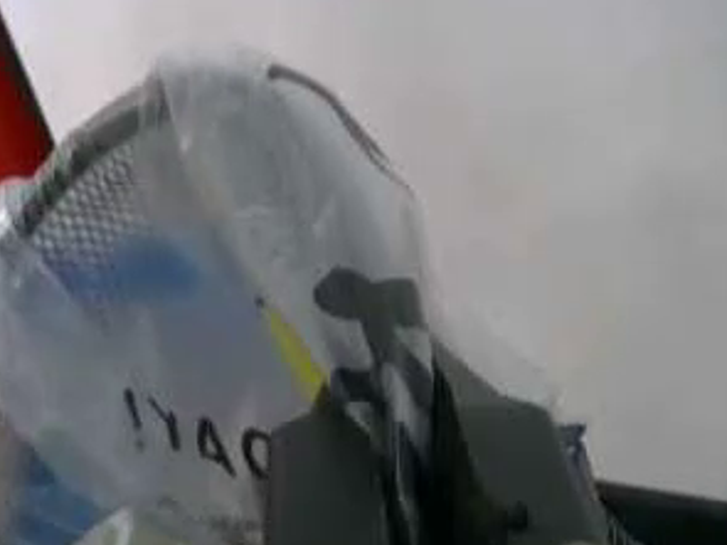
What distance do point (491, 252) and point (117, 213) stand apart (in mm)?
412

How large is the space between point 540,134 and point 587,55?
0.050 metres

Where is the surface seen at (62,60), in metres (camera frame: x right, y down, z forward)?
(-0.289, -0.151, 0.767)

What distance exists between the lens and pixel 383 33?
1.803 ft

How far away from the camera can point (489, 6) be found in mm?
500

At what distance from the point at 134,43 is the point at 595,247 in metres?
0.406

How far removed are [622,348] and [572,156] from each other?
0.106 meters

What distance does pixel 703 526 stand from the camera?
21.96 inches

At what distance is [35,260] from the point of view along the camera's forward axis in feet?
0.657

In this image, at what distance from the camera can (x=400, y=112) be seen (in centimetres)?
56.8

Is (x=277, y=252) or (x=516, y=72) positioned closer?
(x=277, y=252)

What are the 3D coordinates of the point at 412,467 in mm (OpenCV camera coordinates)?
(7, 21, 112)

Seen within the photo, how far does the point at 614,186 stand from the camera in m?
0.501

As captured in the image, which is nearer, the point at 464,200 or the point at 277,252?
the point at 277,252

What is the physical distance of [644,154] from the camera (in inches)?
19.03

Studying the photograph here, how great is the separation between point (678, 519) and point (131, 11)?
52.0 centimetres

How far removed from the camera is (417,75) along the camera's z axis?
1.797 feet

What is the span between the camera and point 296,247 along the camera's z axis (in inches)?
5.28

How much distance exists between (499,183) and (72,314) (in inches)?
15.19

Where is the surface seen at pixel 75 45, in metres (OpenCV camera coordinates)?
(-0.269, -0.157, 0.747)
